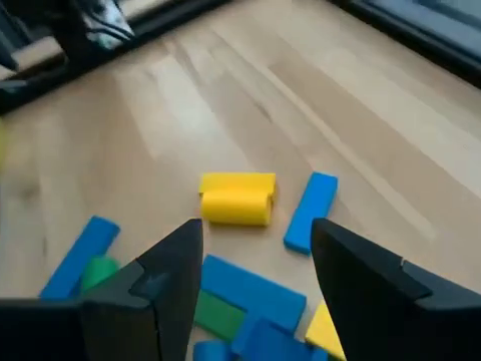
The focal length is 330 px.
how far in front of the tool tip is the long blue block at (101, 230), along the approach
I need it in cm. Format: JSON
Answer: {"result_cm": 19.8}
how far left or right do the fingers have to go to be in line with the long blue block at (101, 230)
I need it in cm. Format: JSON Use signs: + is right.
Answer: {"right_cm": -13.8}
